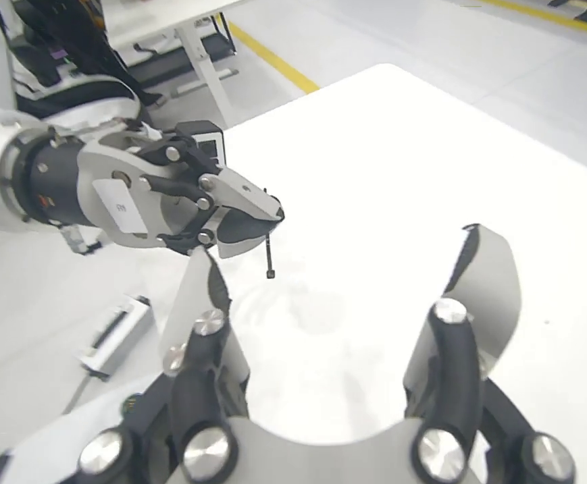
Work out how far the point at (323,412) is from the camera's viewpoint. About 1ft.
How far is the point at (502,15) from where the picture was taken? Approximately 6ft.
Of the two, the point at (194,102) and the point at (265,235), which one is farther back? I'd go with the point at (194,102).
How far back from the lens is the point at (445,19)? Its depth is about 6ft.
Compare the depth of the point at (510,55) and the point at (453,258); which is closer to the camera? The point at (453,258), I think.
